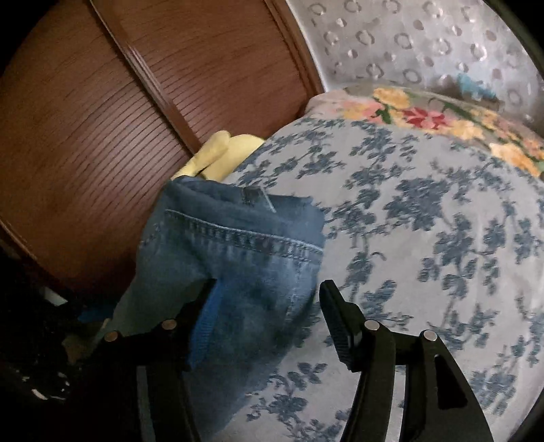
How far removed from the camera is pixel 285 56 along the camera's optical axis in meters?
0.708

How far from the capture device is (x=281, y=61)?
27.85 inches

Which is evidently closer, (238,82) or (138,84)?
(138,84)

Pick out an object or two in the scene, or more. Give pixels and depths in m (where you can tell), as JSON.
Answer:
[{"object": "brown ribbed wooden doors", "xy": [85, 112]}, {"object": "bright floral blanket", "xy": [425, 116], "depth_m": 0.598}]

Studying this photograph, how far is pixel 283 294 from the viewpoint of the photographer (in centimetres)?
11.7

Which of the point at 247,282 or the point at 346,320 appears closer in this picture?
the point at 346,320

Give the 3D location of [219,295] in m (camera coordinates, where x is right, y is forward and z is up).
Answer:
(-0.029, 0.112, -0.035)

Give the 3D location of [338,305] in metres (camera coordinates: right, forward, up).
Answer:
(0.032, 0.092, -0.035)

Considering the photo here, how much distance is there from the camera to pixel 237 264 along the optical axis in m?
0.117

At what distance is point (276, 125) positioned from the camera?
82.5 cm

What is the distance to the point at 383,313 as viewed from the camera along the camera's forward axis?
0.109m

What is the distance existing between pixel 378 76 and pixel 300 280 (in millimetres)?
1951

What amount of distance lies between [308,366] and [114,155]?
682mm

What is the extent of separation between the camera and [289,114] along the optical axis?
85.6cm

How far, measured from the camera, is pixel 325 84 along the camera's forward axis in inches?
64.26

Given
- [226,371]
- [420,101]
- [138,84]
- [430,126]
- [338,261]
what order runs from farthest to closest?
[420,101] → [430,126] → [138,84] → [338,261] → [226,371]

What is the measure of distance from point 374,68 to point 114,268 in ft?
7.009

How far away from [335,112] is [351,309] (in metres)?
0.858
